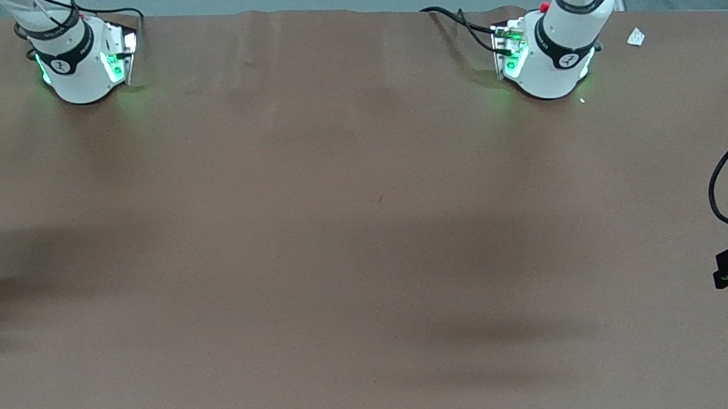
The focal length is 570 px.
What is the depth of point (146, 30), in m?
1.36
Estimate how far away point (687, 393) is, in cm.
104.0
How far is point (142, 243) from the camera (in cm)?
117.5
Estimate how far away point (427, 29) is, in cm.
135.0
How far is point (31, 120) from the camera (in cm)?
128.2
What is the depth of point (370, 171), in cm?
122.4
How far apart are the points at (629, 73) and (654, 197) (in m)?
0.32
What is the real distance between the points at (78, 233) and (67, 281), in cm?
10.5
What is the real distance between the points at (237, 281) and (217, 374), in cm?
18.8
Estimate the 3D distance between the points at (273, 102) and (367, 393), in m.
0.68
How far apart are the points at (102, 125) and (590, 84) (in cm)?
110.2
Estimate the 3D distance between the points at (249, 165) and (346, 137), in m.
0.22
